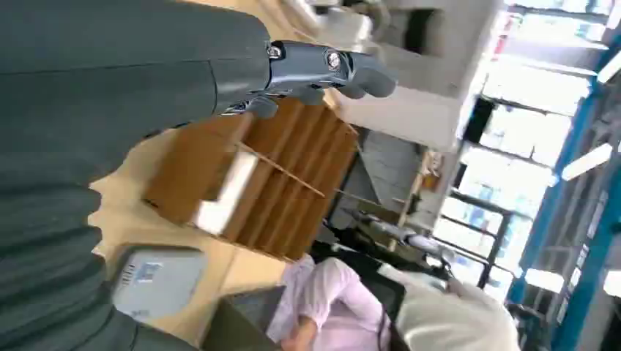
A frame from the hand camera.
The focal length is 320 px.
Taking 310 millimetres as the threshold, is the surface at (422,80) beyond it from the camera? Return JSON.
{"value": true}
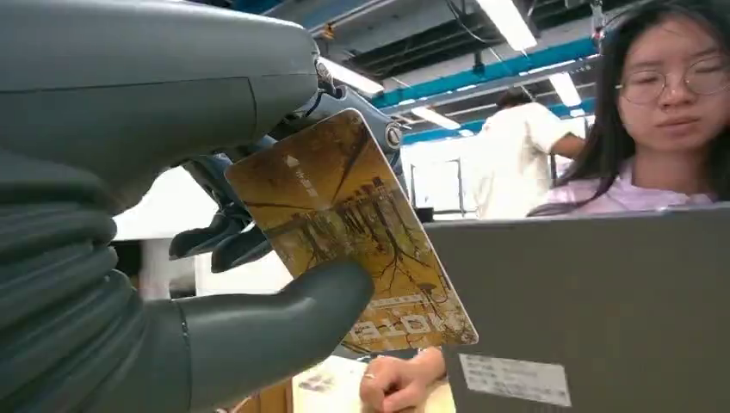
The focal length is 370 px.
Taking 510 millimetres as the threshold, is the surface at (496,224) beyond it from the camera? Return JSON.
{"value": false}
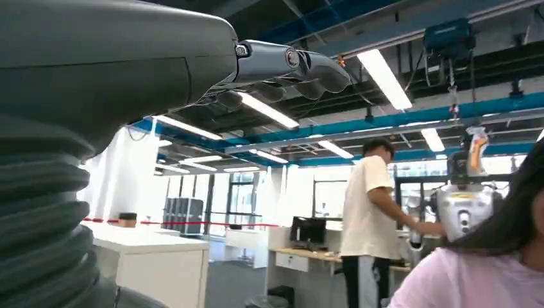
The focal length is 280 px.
Taking 300 millimetres as the threshold, is the surface at (136,274) beyond it from the camera? Return JSON.
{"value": true}
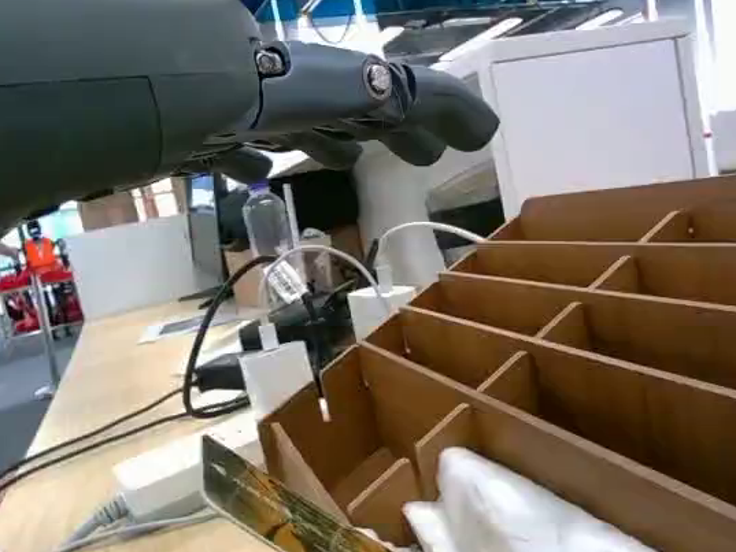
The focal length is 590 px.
Taking 250 millimetres as the threshold, is the surface at (468,219) beyond it from the camera? Return JSON.
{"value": true}
